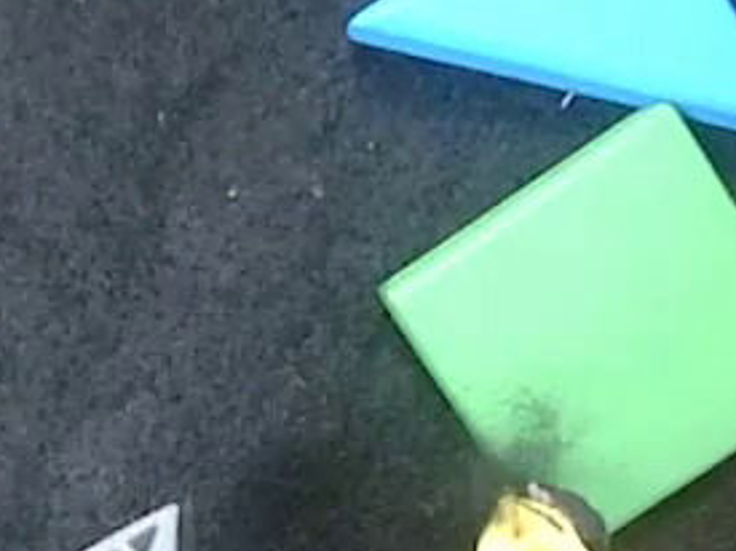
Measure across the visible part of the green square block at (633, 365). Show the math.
True size ≈ 3.5 cm
Opposite edges: (520, 192), (703, 472)
Size in the image = √((703 - 520)² + (472 - 192)²) = 334 px
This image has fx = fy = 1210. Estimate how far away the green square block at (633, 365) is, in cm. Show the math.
Distance = focal length × true size / size in the image = 1210 × 3.5 / 334 = 12.7 cm
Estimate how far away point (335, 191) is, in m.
0.131
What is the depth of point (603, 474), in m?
0.128
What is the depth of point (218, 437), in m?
0.133
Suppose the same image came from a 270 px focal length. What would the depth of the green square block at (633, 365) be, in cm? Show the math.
Distance = focal length × true size / size in the image = 270 × 3.5 / 334 = 2.8 cm
